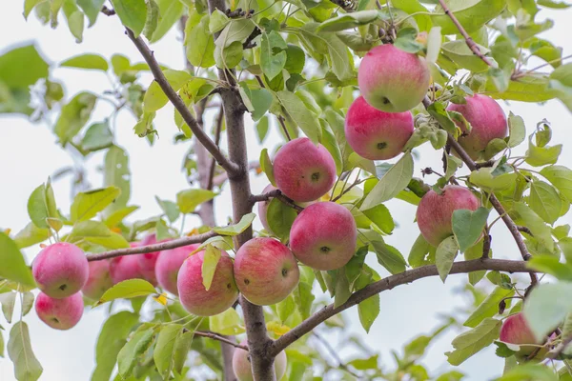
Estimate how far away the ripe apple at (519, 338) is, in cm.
252.0
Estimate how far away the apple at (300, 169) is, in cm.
257.3
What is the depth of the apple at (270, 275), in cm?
256.5
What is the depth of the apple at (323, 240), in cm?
255.0
